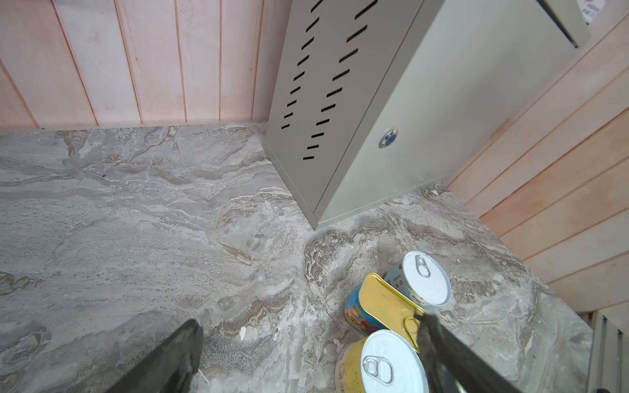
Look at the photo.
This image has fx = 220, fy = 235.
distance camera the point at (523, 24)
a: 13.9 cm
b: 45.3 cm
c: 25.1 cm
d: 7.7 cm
c
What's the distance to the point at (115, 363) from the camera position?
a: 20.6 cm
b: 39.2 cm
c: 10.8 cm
a
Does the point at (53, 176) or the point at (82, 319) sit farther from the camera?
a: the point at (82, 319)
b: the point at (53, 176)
b
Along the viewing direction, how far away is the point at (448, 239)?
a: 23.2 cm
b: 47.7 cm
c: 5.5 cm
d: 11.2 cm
b
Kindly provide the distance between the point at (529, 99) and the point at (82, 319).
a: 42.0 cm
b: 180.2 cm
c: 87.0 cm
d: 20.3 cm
c
